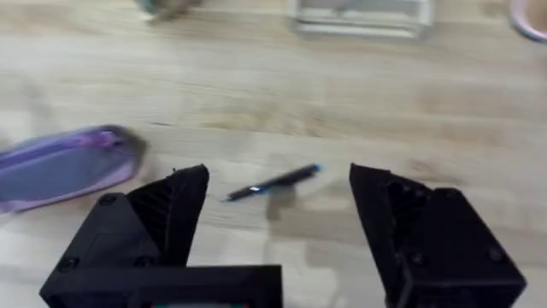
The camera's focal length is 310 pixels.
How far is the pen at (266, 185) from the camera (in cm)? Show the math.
Physical span ≈ 14.1 cm
Edges: (223, 201), (320, 167)
Span in the image = √((320 - 223)² + (201 - 167)²) = 103 px
Distance from the camera = focal length · physical span / span in the image = 310 · 14.1 / 103 = 42.4 cm
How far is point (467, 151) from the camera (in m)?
0.41
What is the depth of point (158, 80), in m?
0.47
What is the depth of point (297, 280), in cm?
40.6
